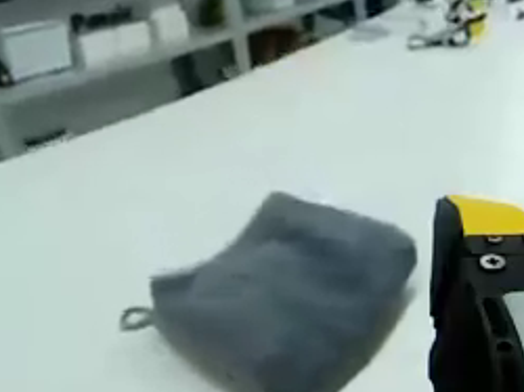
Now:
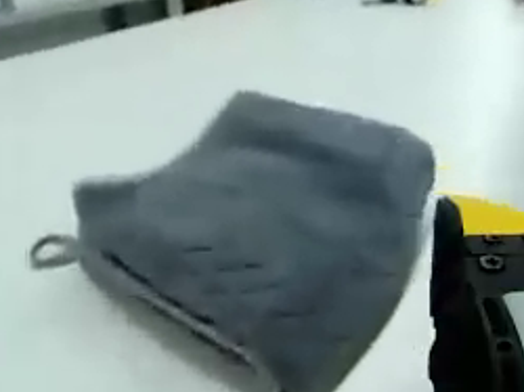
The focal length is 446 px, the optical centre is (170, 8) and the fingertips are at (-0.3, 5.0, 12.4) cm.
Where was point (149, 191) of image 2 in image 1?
[202, 280]
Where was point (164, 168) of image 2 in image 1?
[213, 261]
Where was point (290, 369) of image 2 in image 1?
out of view
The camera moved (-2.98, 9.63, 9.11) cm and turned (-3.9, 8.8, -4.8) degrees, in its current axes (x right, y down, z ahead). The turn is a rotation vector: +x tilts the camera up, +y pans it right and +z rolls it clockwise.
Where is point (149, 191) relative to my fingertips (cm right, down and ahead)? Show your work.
In image 1: (202, 280)
Lens distortion: too large to triangulate
Depth by eye ≈ 24.2 cm
Right of the camera ≈ -1.2 cm
Down from the camera ≈ 10.6 cm
From the fingertips = (right, down, depth) - fingertips = (-1.2, 10.6, 24.2) - (-0.3, 5.0, 12.4) = (-0.9, 5.6, 11.8) cm
Would closing now pinch that exact spot? no
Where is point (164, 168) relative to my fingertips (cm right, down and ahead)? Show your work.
In image 1: (213, 261)
Lens distortion: too large to triangulate
Depth by eye ≈ 27.1 cm
Right of the camera ≈ -0.4 cm
Down from the camera ≈ 10.2 cm
From the fingertips = (right, down, depth) - fingertips = (-0.4, 10.2, 27.1) - (-0.3, 5.0, 12.4) = (-0.1, 5.2, 14.7) cm
Would closing now pinch that exact spot? no
